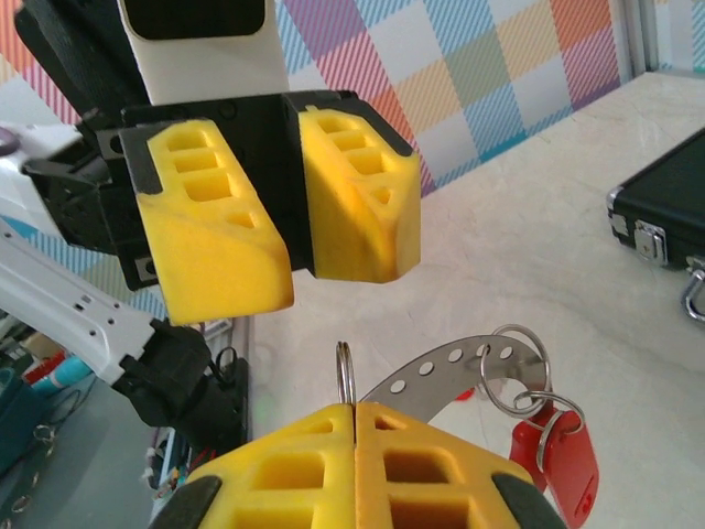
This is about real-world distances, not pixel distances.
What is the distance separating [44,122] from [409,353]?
1.912ft

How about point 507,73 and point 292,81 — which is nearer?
point 292,81

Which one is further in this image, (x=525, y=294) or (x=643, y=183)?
(x=525, y=294)

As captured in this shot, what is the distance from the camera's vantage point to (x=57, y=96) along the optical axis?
0.584 meters

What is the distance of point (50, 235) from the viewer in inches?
10.36

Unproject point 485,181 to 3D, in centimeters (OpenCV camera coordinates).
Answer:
(20.4, -12.5, 63.9)

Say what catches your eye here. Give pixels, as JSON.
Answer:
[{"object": "curved perforated metal strip", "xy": [441, 362]}, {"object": "keyring", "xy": [344, 376]}]

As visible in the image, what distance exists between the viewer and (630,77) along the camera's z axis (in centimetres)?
71.0

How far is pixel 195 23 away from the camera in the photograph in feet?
0.458

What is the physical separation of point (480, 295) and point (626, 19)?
1.760 ft

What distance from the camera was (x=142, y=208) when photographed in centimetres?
9.3

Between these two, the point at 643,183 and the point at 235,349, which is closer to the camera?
the point at 643,183

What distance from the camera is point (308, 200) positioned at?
147mm

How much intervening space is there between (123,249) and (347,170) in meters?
0.089

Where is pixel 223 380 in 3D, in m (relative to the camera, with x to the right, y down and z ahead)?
(-0.153, 0.141, 0.532)

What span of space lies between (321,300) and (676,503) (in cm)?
43.4

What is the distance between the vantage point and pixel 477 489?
2.36 inches

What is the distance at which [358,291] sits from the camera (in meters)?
0.585
